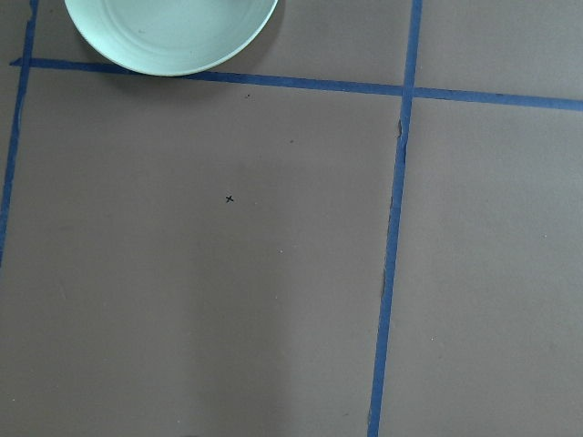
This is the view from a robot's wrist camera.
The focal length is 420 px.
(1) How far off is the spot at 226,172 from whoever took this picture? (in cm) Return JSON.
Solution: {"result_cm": 43.0}
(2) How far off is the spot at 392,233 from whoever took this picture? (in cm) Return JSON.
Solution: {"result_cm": 41.6}
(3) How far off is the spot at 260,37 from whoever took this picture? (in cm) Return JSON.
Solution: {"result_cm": 43.3}
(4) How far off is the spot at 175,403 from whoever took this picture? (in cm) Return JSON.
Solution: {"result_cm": 42.4}
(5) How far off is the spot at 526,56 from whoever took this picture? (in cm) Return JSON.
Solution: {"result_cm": 41.4}
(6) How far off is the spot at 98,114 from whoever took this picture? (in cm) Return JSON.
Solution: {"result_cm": 44.2}
